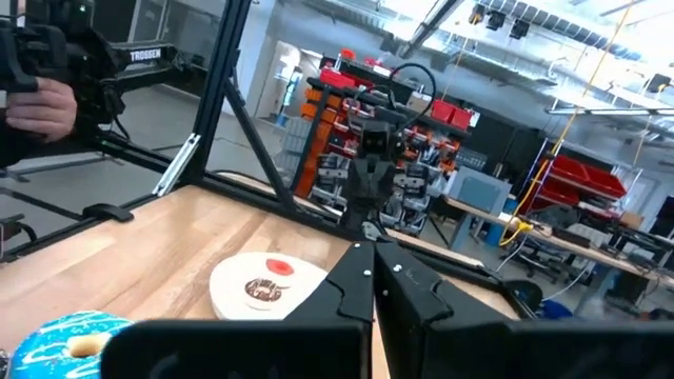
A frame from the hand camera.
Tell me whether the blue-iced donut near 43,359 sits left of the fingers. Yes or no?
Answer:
Yes.
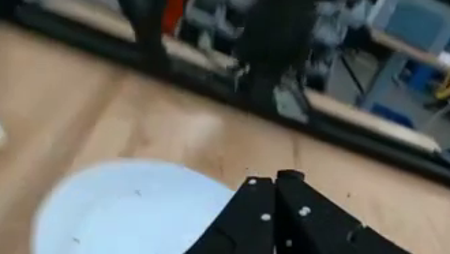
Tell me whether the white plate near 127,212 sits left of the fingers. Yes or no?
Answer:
Yes.
